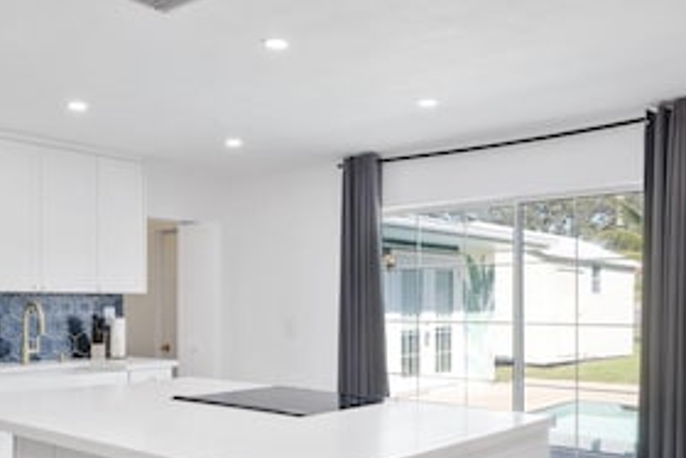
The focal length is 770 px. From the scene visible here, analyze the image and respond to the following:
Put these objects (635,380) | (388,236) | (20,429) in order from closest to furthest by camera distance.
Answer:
(20,429), (635,380), (388,236)

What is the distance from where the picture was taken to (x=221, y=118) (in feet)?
14.8

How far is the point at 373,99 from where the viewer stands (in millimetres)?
4116

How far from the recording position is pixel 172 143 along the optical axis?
17.0ft

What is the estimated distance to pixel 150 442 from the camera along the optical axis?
204cm

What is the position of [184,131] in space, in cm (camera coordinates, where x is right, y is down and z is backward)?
(-98, -59, -480)

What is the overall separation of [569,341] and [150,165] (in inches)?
132

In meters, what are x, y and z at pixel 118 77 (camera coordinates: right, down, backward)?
(-1.06, -0.70, -3.68)

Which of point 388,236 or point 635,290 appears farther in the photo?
point 388,236

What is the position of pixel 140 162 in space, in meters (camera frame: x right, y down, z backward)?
(-1.46, -0.45, -5.56)

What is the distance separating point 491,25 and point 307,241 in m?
3.17

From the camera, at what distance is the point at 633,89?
3.95m

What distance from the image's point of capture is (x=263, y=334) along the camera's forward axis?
243 inches

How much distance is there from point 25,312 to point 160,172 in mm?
1550

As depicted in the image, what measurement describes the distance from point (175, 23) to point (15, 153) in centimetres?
229

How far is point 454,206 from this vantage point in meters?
5.23

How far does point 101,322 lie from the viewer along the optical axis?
17.8 ft

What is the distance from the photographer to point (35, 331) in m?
5.19

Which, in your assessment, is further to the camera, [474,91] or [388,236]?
[388,236]

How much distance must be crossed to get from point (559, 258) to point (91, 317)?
10.8 ft

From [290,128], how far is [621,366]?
8.00 feet

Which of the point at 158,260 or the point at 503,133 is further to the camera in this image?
the point at 158,260

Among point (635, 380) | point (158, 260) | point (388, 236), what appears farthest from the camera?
point (158, 260)
